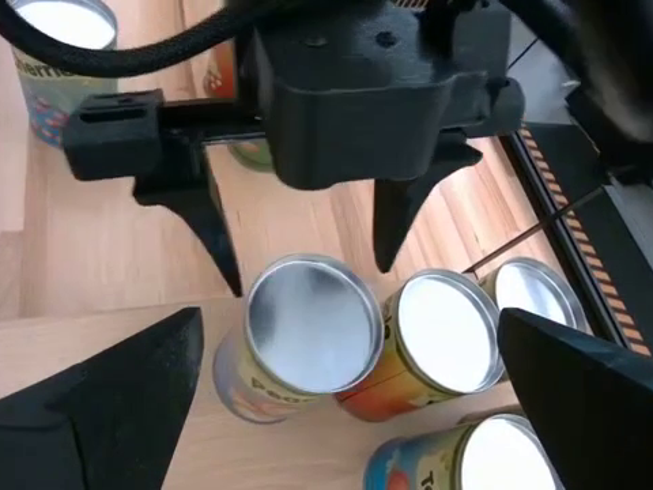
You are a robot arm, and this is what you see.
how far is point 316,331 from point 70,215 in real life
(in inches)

9.2in

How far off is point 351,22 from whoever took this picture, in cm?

12.5cm

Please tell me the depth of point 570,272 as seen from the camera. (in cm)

50.3cm

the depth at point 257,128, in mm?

175mm

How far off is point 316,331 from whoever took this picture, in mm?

204mm

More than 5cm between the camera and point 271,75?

yes

